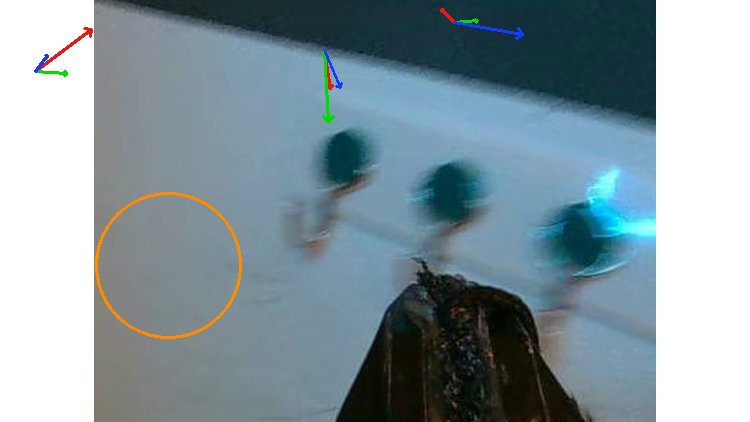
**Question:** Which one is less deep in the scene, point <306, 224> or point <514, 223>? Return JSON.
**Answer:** {"answer": "point <514, 223>"}

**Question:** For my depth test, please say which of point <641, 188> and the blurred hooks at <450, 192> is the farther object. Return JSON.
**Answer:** {"answer": "blurred hooks at <450, 192>"}

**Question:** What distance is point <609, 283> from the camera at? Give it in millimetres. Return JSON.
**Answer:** {"answer_mm": 153}

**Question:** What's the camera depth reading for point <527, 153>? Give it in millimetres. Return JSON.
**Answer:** {"answer_mm": 171}

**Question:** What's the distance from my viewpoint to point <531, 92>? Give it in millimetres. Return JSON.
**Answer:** {"answer_mm": 175}

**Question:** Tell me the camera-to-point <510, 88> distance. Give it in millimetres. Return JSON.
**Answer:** {"answer_mm": 178}

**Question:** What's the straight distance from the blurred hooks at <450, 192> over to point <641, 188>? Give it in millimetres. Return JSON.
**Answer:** {"answer_mm": 55}

